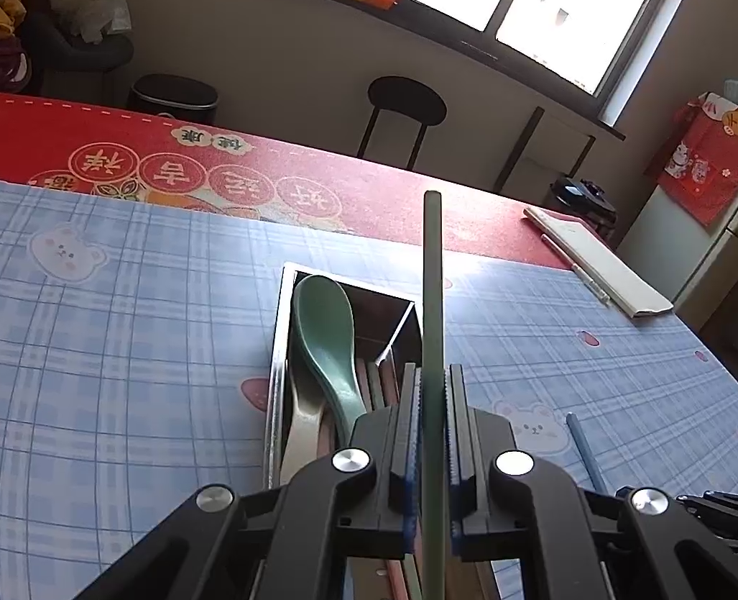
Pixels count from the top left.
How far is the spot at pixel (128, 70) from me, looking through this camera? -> Somewhere near 949 millimetres.
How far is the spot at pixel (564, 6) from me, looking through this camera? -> Somewhere near 1314 millimetres.
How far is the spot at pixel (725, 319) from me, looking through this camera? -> Somewhere near 1818 millimetres.
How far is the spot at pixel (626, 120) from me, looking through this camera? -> Somewhere near 1581 millimetres.
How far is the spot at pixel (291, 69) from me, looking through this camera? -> Somewhere near 1109 millimetres.
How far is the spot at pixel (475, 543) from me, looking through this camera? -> Somewhere near 67 millimetres.
